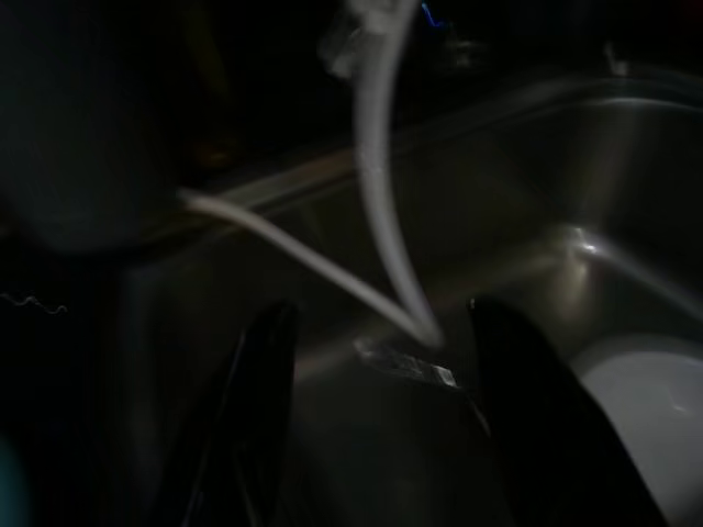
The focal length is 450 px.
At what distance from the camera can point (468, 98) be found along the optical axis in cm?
40.2

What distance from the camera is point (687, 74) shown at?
1.346 ft

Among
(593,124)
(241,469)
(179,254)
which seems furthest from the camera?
(593,124)

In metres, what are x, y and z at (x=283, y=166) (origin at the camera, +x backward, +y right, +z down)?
(-0.351, -0.055, -0.074)

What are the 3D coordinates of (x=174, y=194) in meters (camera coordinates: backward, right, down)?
(-0.300, -0.121, -0.044)

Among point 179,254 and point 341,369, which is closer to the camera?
point 179,254

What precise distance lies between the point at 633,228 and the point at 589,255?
0.157ft

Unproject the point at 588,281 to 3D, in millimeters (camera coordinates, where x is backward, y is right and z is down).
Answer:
(-463, 245, 23)

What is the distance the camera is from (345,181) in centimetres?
35.2

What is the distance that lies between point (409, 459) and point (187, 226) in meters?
0.258

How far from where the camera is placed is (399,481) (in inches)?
14.28

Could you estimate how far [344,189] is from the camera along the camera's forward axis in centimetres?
35.0

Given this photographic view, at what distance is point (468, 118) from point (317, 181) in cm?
14.4

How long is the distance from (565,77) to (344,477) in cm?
41.9

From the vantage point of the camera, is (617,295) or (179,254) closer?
(179,254)

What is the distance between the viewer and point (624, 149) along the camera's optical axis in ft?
1.357

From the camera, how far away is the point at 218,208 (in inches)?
12.69

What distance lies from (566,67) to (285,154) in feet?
0.961

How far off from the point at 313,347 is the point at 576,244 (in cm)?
29.5

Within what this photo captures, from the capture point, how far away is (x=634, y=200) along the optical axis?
0.434 m

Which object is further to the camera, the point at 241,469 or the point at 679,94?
the point at 679,94

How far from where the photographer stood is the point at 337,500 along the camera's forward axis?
1.160 ft

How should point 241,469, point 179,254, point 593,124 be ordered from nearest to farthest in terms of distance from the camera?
point 241,469 → point 179,254 → point 593,124
